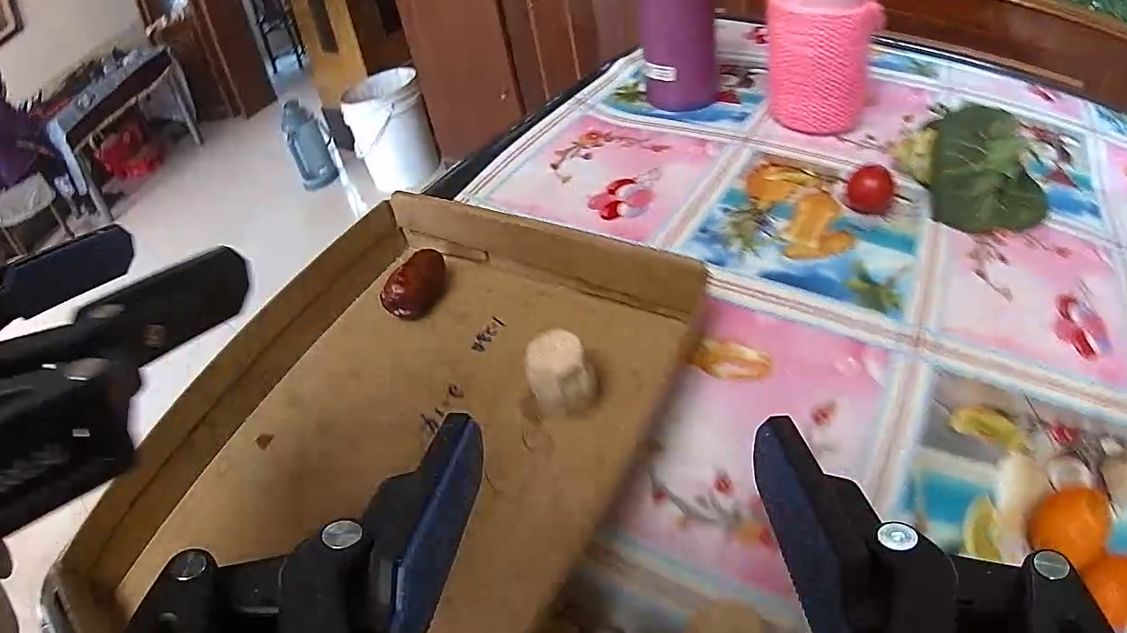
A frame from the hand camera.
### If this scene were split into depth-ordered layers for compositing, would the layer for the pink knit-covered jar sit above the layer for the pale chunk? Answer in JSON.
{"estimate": "no"}

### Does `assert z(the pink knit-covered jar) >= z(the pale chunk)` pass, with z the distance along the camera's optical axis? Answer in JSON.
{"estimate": "yes"}

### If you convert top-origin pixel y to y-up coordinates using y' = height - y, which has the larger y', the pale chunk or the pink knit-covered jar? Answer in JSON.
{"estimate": "the pink knit-covered jar"}

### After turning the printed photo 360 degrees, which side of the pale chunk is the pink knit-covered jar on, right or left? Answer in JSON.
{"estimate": "right"}

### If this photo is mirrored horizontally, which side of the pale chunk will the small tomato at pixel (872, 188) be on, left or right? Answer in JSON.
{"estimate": "left"}

